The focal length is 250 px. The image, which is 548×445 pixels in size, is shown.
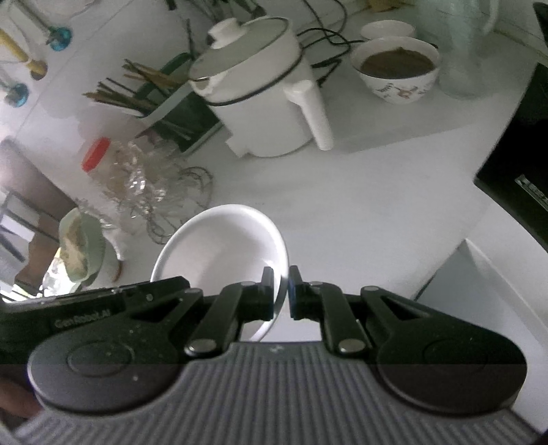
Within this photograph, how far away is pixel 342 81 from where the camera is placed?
0.432m

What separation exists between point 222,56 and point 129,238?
1.371ft

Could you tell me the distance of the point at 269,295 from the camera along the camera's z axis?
9.7cm

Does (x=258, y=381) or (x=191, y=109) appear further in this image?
(x=191, y=109)

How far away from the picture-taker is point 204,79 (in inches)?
10.84

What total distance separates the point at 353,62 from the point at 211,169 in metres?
0.323

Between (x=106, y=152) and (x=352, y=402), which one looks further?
(x=106, y=152)

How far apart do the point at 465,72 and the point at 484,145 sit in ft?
0.430

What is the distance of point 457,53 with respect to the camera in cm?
25.7

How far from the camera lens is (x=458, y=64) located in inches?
10.61

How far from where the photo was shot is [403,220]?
0.277 metres

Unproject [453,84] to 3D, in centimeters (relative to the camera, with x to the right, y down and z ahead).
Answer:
(30.7, -21.8, 30.1)

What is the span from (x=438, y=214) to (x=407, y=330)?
26.6 centimetres

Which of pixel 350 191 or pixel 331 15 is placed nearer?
pixel 350 191

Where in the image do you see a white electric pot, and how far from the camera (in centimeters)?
(253, 92), 28.7 centimeters

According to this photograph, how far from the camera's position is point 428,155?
29.7 centimetres

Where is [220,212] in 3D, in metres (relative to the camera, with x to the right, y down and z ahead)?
(-0.036, 0.001, 0.162)

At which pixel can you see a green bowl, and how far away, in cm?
(82, 246), 33.6 cm

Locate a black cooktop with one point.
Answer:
[521, 154]

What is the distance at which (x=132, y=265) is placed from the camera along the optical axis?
1.441ft
